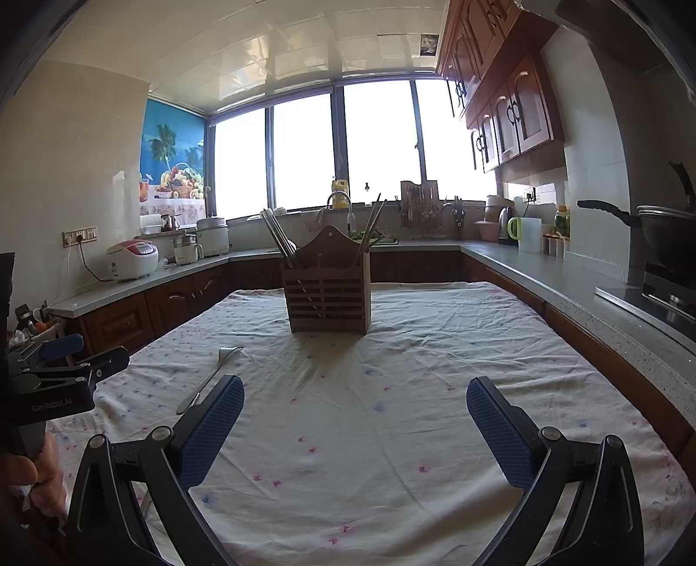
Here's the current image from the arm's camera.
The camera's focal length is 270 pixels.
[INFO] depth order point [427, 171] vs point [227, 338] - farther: Point [427, 171]
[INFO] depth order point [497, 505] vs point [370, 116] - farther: Point [370, 116]
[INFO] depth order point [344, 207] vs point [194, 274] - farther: Point [344, 207]
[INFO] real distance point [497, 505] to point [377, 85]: 2.60 m
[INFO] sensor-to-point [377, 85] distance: 1.79 m
